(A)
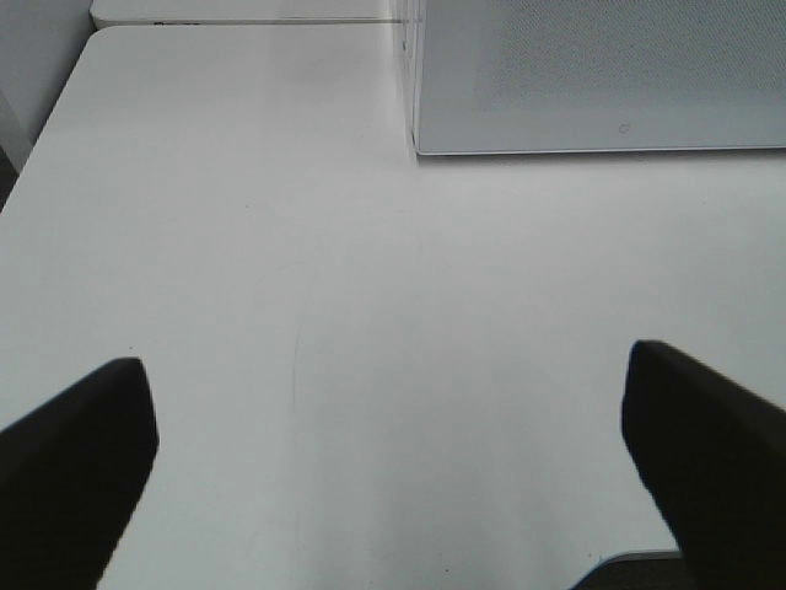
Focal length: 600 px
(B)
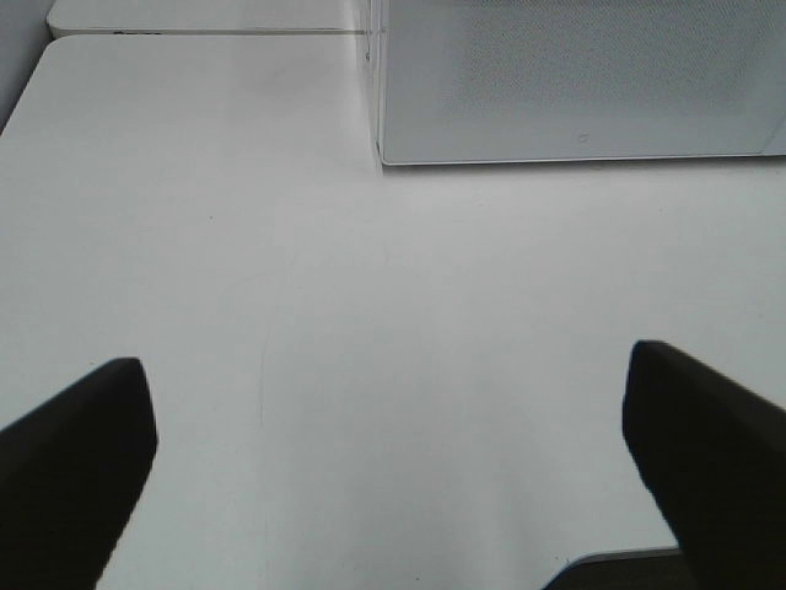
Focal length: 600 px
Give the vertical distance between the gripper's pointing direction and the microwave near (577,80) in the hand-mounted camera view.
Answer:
Up by 1.6 inches.
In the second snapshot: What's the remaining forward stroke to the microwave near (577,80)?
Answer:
15.9 inches.
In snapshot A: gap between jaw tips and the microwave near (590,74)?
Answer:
16.9 inches.
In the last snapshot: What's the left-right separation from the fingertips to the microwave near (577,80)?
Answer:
Right by 6.1 inches.
